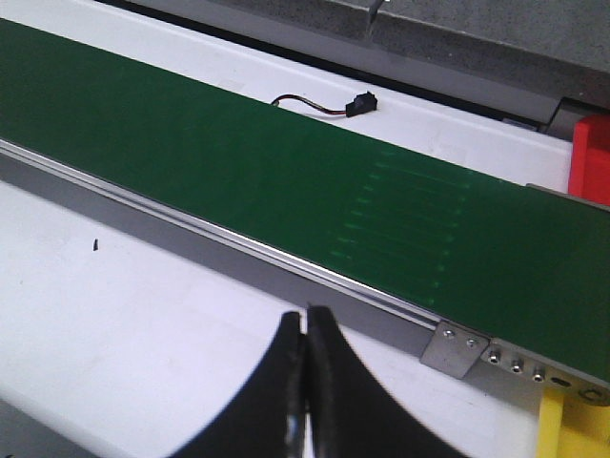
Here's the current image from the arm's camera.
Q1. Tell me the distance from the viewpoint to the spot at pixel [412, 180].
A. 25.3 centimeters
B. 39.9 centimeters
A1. B. 39.9 centimeters

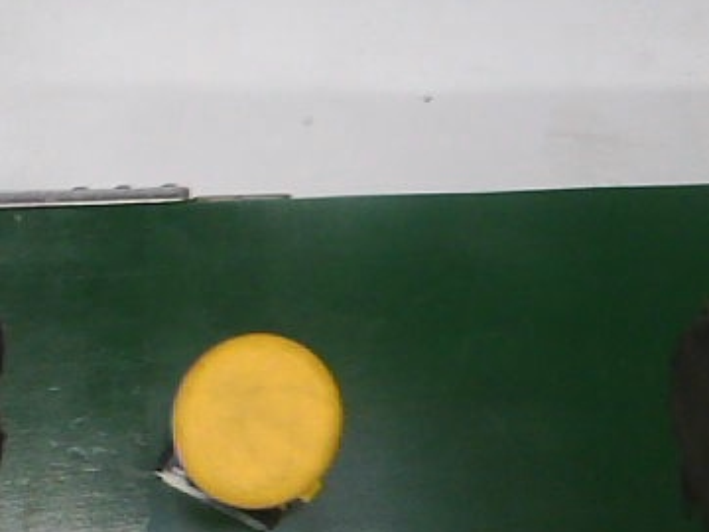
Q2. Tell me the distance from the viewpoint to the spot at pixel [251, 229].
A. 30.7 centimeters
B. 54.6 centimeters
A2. A. 30.7 centimeters

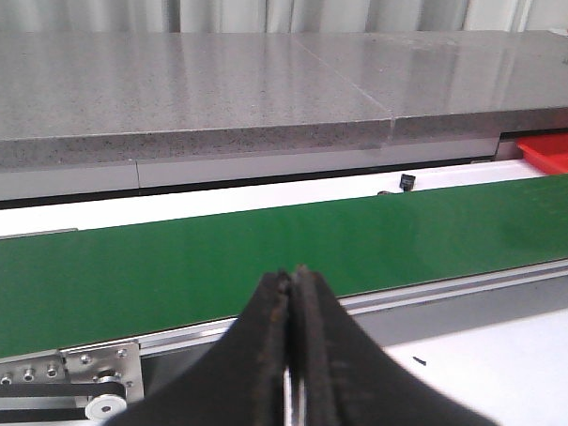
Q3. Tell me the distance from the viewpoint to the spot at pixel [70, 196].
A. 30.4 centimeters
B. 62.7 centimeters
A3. B. 62.7 centimeters

